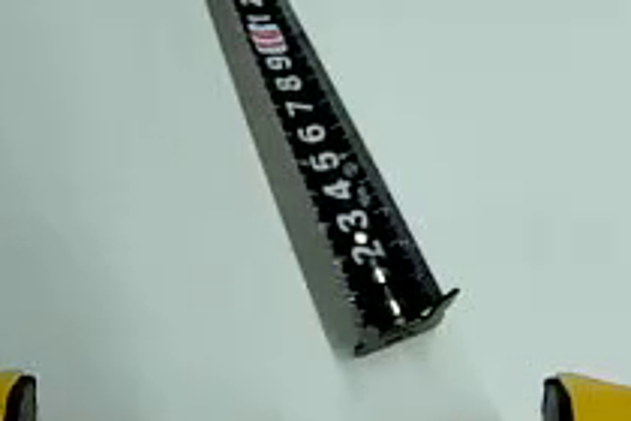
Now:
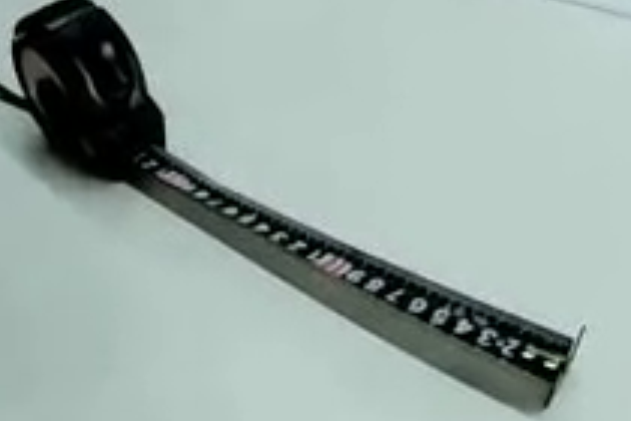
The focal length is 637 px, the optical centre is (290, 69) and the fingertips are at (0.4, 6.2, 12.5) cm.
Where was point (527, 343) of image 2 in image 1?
[390, 262]
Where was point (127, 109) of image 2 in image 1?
out of view
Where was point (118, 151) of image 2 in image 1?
out of view
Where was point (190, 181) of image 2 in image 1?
out of view
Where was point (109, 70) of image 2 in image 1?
out of view
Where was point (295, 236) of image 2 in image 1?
out of view
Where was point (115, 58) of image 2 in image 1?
out of view
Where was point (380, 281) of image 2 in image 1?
[298, 81]
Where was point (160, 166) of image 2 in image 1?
out of view
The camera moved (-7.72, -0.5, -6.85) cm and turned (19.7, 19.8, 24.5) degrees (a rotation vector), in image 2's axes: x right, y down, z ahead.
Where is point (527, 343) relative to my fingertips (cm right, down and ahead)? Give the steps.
Match in image 1: (390, 262)
Lens distortion: too large to triangulate
Estimated depth: about 19.6 cm
Right of the camera: about 8.2 cm
Down from the camera: about 9.5 cm
From the fingertips = (right, down, depth) - fingertips = (8.2, 9.5, 19.6) - (0.4, 6.2, 12.5) = (7.8, 3.3, 7.1) cm
Would closing now pinch that exact spot? no
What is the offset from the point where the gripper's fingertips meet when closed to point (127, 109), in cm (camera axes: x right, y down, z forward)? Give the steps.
Match in image 1: out of view, so can't triangulate
Estimated depth: about 31.4 cm
Right of the camera: about -8.2 cm
Down from the camera: about 2.0 cm
From the fingertips = (right, down, depth) - fingertips = (-8.2, 2.0, 31.4) - (0.4, 6.2, 12.5) = (-8.6, -4.2, 18.9) cm
Would closing now pinch that exact spot? no
